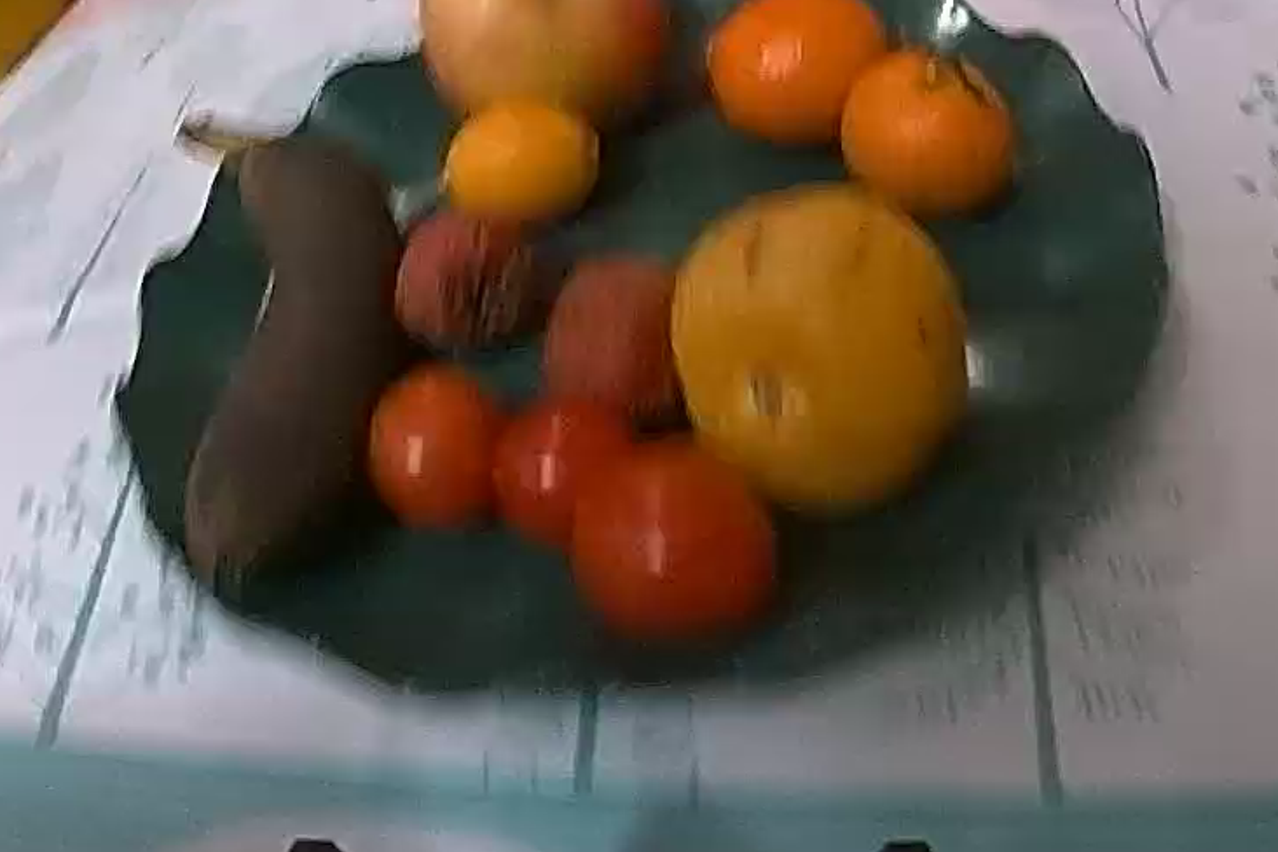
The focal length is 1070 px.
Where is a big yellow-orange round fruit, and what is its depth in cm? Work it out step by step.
Location: (816, 348)
Opposite edges: (792, 192), (850, 514)
Size in pixels = √((850 − 792)² + (514 − 192)²) = 327 px
True size ≈ 5.5 cm
Distance = focal length × true size / size in pixels = 1070 × 5.5 / 327 = 18.0 cm
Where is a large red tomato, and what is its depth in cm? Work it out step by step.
Location: (669, 538)
Opposite edges: (568, 542), (776, 542)
Size in pixels = 776 − 568 = 208 px
True size ≈ 3.4 cm
Distance = focal length × true size / size in pixels = 1070 × 3.4 / 208 = 17.5 cm
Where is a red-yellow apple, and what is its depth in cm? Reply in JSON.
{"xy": [542, 13], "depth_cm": 23.3}
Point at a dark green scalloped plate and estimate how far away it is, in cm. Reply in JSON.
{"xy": [1076, 254], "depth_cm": 20.2}
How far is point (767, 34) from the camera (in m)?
0.23
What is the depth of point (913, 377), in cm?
16.6
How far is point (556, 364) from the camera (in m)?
0.20
